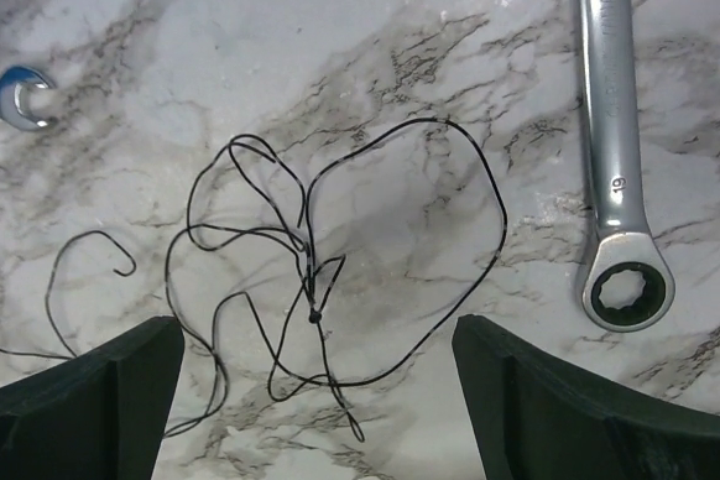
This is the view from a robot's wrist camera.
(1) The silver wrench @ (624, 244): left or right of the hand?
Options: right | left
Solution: right
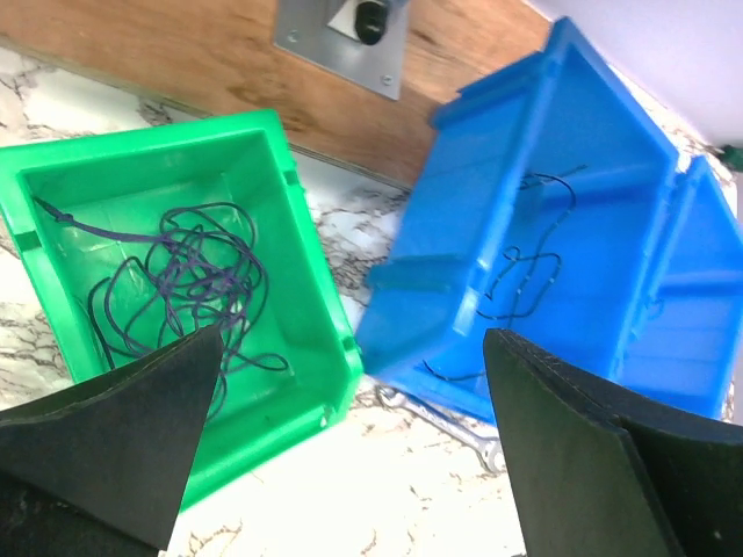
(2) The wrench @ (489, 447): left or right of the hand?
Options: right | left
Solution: right
